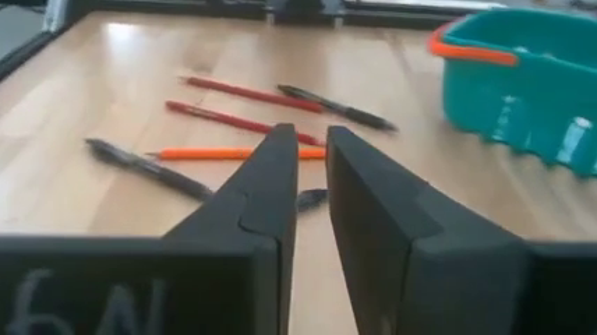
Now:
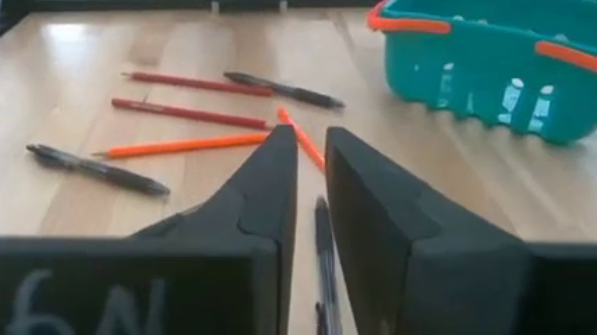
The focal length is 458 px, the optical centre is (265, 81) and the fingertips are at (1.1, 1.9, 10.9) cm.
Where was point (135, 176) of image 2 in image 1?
[186, 179]
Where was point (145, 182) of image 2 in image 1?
[195, 186]
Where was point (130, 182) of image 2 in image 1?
[181, 184]
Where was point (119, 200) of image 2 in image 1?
[169, 201]
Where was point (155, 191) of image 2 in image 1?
[204, 196]
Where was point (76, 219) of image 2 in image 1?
[128, 216]
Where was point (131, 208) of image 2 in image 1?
[180, 211]
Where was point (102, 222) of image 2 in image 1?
[152, 222]
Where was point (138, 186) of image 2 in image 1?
[188, 189]
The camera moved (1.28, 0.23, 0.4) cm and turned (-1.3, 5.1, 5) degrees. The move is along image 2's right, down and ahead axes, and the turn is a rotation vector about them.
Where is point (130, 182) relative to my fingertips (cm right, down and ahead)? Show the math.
Same point in image 1: (181, 184)
Lens distortion: small
Corrected for the turn = (181, 184) rotated by (1.3, -5.1, -5) degrees = (148, 184)
Shift in x = 148 - 130 = 18 px
Pixels from centre = 148 - 265 = -117 px
Depth = (focal length * move right - pixels from centre * move ahead) / shift = (458 * 1.28 - (-117) * 0.4) / 18 = (586.24 - (-46.8)) / 18 = 633.04 / 18 = 35.2 cm
Right of the camera = (x - centre x) * depth / focal length = (130 - 265) * 35.2 / 458 = -10.4 cm
Down from the camera = (y - centre y) * depth / focal length = (182 - 81) * 35.2 / 458 = 7.8 cm
Offset = (right, down, depth) - fingertips = (-10.4, 7.8, 35.2) - (1.1, 1.9, 10.9) = (-11.5, 5.9, 24.3) cm
Would closing now pinch that exact spot? no
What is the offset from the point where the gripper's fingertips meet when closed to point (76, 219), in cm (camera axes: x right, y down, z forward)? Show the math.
Same point in image 1: (128, 216)
Lens distortion: small
Corrected for the turn = (128, 216) rotated by (1.3, -5.1, -5) degrees = (96, 222)
Shift in x = 96 - 76 = 20 px
Pixels from centre = 96 - 265 = -169 px
Depth = (focal length * move right - pixels from centre * move ahead) / shift = (458 * 1.28 - (-169) * 0.4) / 20 = (586.24 - (-67.6)) / 20 = 653.84 / 20 = 32.7 cm
Right of the camera ~ -13.7 cm
Down from the camera ~ 9.9 cm
Offset = (right, down, depth) - fingertips = (-13.7, 9.9, 32.7) - (1.1, 1.9, 10.9) = (-14.8, 8.0, 21.8) cm
Would closing now pinch that exact spot? no
